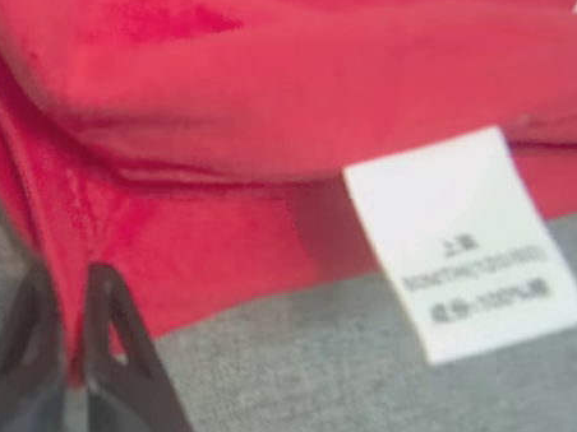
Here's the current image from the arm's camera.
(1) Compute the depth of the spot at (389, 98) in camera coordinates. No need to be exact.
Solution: 4 inches
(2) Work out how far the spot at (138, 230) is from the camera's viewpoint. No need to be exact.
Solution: 4 inches
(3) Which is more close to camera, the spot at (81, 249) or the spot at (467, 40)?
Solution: the spot at (81, 249)
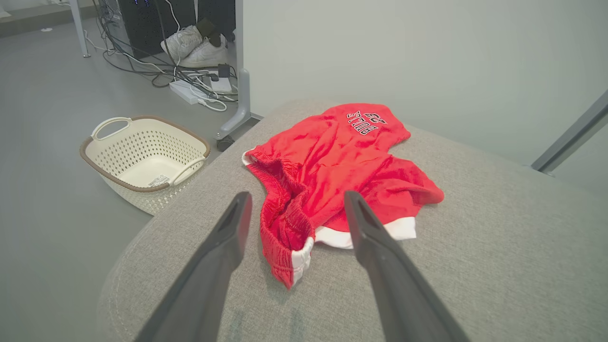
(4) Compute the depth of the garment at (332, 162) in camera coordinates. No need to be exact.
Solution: 12 inches
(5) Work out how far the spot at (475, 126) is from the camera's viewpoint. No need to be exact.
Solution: 25 inches
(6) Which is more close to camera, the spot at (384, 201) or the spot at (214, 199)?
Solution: the spot at (384, 201)
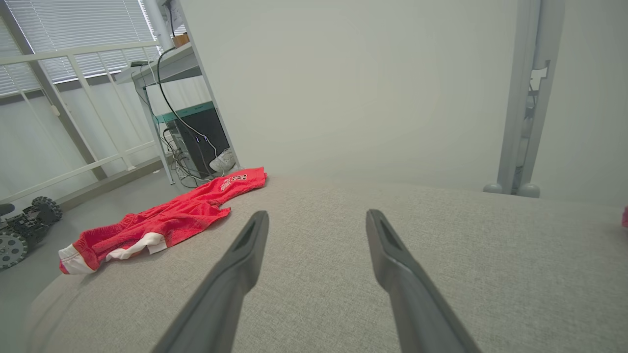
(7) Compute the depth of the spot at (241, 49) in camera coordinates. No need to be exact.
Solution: 30 inches
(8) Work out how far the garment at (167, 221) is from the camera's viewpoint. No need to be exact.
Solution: 14 inches
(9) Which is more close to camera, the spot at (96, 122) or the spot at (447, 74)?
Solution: the spot at (447, 74)
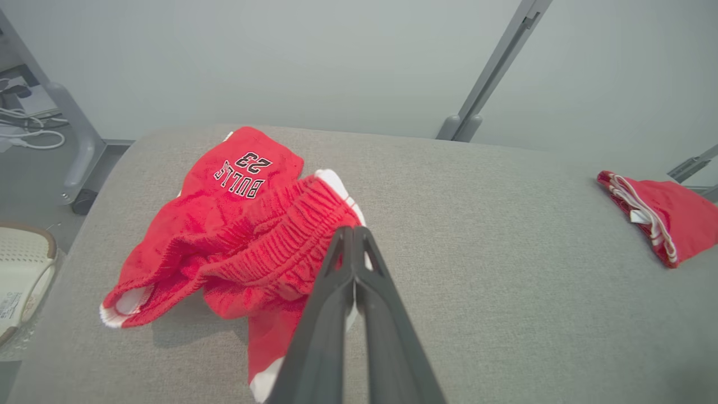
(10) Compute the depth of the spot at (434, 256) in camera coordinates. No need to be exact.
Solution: 12 inches
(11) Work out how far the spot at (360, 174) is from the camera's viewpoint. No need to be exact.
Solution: 15 inches
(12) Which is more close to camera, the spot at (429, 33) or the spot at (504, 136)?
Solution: the spot at (429, 33)
